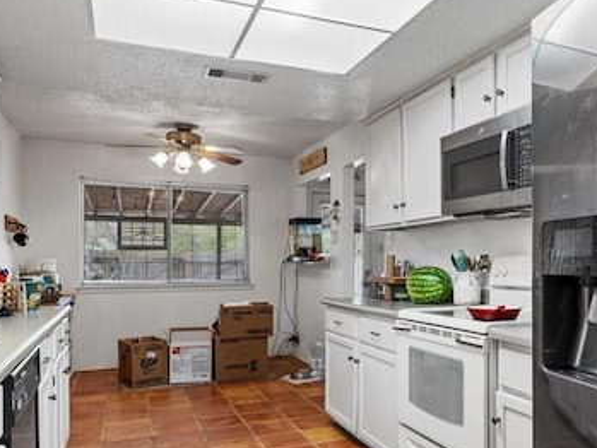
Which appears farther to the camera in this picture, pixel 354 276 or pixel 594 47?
pixel 354 276

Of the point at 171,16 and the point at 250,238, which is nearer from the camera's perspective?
the point at 171,16

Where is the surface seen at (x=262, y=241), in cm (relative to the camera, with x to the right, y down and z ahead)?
(-38, 22, 646)

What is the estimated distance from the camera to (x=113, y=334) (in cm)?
594

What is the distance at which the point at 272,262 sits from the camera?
6452mm

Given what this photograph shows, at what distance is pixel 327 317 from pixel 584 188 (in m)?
2.94

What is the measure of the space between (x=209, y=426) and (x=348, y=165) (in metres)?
2.50

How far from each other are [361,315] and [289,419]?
1189 mm

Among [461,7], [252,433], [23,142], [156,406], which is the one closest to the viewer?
[461,7]

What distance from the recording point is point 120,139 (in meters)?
5.79

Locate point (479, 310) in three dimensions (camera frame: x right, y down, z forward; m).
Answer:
(0.77, 0.37, 2.24)

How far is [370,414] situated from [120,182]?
402 centimetres

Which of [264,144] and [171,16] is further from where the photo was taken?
[264,144]

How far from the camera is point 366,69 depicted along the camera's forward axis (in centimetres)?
320

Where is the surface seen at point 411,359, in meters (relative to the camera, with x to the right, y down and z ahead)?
(0.55, 0.66, 2.58)

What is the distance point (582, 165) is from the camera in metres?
1.15

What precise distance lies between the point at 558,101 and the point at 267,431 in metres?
3.14

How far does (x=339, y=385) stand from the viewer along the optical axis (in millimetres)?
3671

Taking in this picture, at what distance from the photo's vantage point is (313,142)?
5.77 meters

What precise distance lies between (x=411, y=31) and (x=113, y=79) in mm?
1944

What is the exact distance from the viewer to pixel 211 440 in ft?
11.9

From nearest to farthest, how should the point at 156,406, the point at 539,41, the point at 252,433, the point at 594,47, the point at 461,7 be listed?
1. the point at 594,47
2. the point at 539,41
3. the point at 461,7
4. the point at 252,433
5. the point at 156,406

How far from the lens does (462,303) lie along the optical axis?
10.00ft
